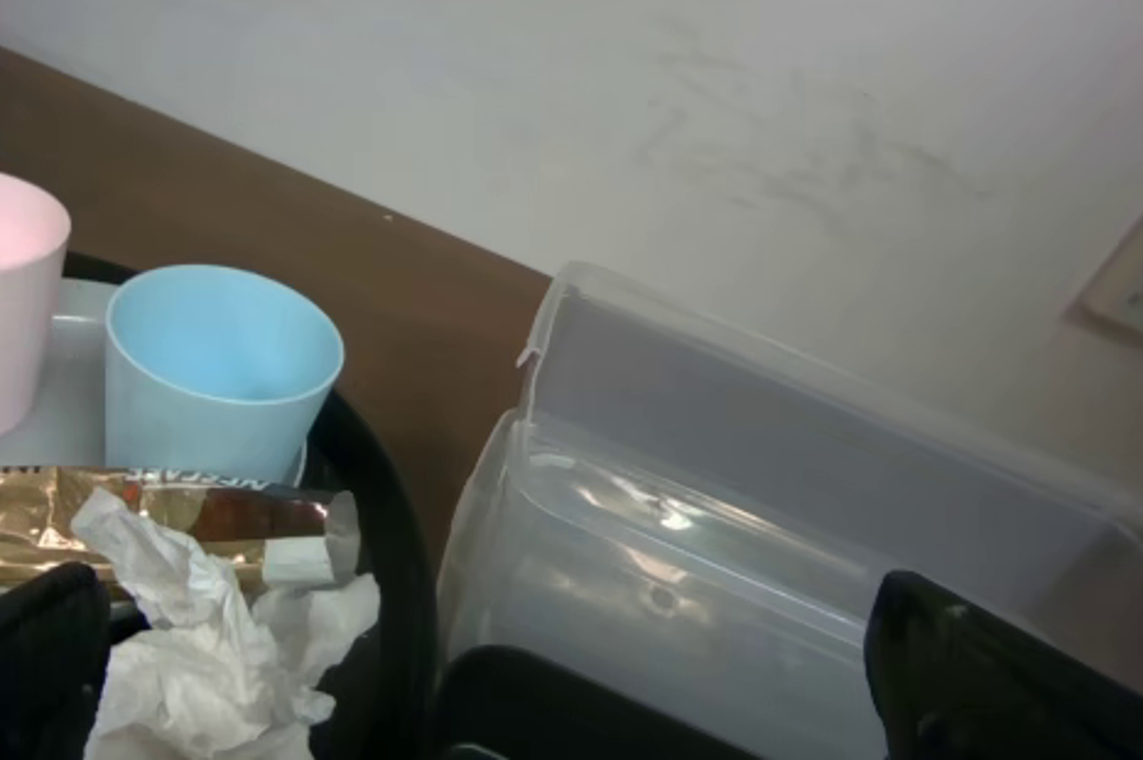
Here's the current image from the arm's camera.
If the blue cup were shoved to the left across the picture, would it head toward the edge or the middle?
The edge

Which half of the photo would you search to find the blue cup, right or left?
Left

